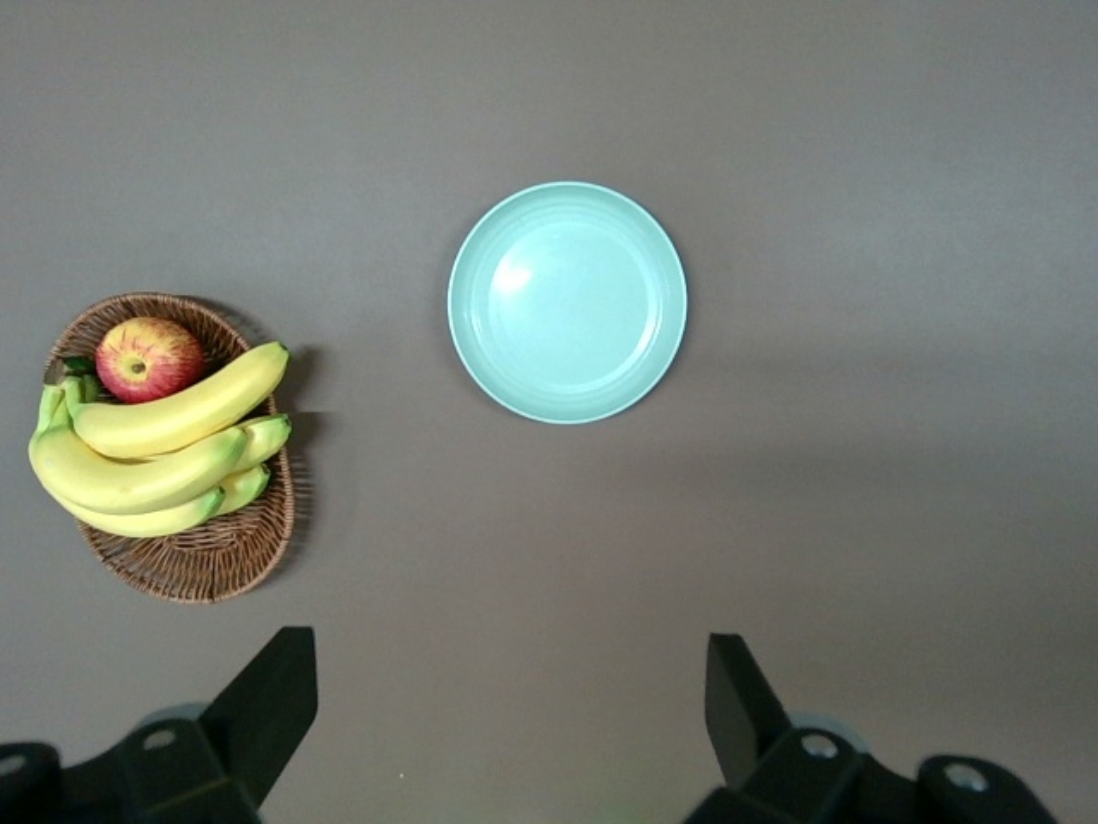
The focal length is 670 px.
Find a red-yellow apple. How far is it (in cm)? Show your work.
Pixel: (146, 359)
Edge pixels: (135, 317), (161, 395)
Apparent span = √((161 − 135)² + (395 − 317)²) = 82 px
Physical span ≈ 6.5 cm
Depth = focal length × physical span ÷ apparent span = 670 × 6.5 ÷ 82 = 53.1 cm
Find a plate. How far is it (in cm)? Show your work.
Pixel: (567, 301)
Edge pixels: (567, 182), (567, 423)
Apparent span = 423 − 182 = 241 px
Physical span ≈ 19.9 cm
Depth = focal length × physical span ÷ apparent span = 670 × 19.9 ÷ 241 = 55.3 cm
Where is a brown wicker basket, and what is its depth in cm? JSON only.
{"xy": [203, 565], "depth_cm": 61.5}
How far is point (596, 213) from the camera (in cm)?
55.0
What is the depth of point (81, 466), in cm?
51.5
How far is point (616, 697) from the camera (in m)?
0.64
